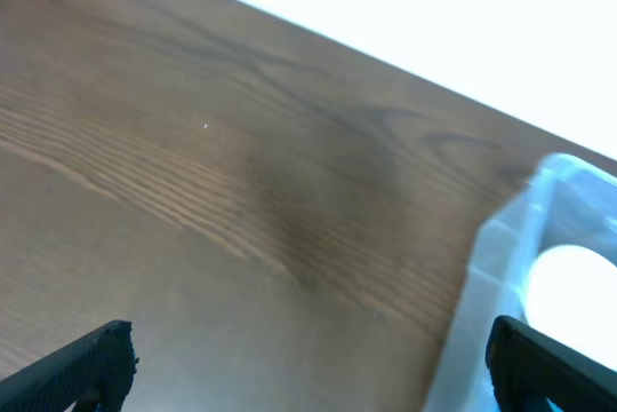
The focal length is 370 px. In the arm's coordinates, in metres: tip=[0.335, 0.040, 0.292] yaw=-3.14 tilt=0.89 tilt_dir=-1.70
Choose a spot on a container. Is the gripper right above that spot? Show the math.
Container: at (578, 207)
Spot straight below the gripper: (252, 362)
Gap right in the picture ≈ 0.316 m
Gap up in the picture ≈ 0.147 m
Picture right, in the arm's axes = (cos(yaw), sin(yaw)) = (cos(-3.14), sin(-3.14)) = (-1.000, -0.002)
Picture up, in the arm's axes = (-sin(yaw), cos(yaw)) = (0.002, -1.000)
Move = gap right * picture right + gap up * picture up = 0.316 * (-1.000, -0.002) + 0.147 * (0.002, -1.000) = (-0.316, -0.148) m
Target = tip + move = (0.335, 0.040) + (-0.316, -0.148) = (0.019, -0.108) m
Length of the move = sqrt((-0.316)^2 + (-0.148)^2) = 0.349 m
Lined up (within 0.02 m)? 0.349 >= 0.02, so no
